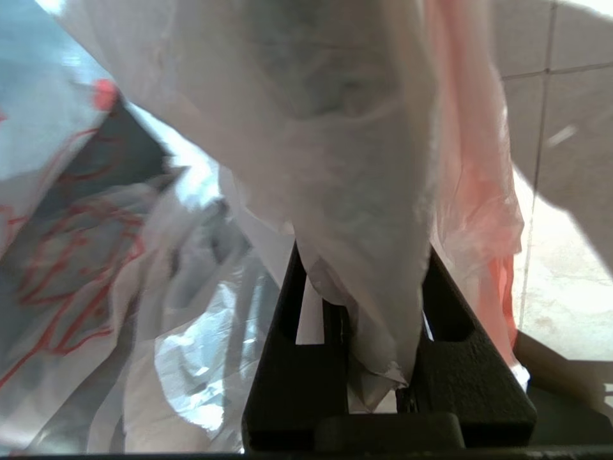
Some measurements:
The camera depth at point x=558, y=363 is 486 mm.
The depth of point x=560, y=246 is 398 mm.
Looking at point x=530, y=229 and point x=569, y=134, the one further back is point x=530, y=229.
The distance from the camera to point x=611, y=128 is 327 mm.
Point x=527, y=180 is at a depth of 369 mm.
Point x=589, y=107 has a depth from the camera of 322 mm.
The distance of point x=560, y=246 from point x=589, y=107 is about 141 mm.
